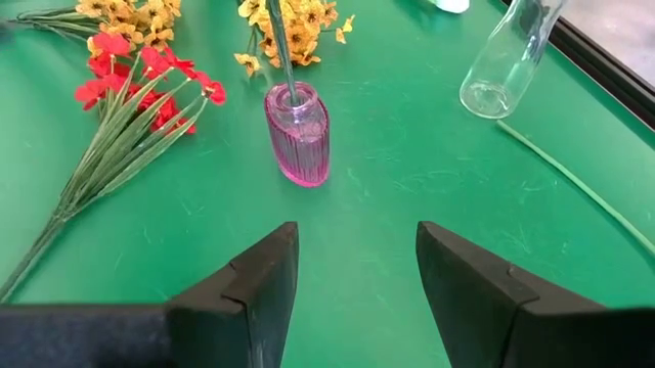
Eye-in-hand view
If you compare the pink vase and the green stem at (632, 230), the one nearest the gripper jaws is the pink vase.
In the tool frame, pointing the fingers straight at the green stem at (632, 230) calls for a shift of 24.7 cm to the right and 7.9 cm down.
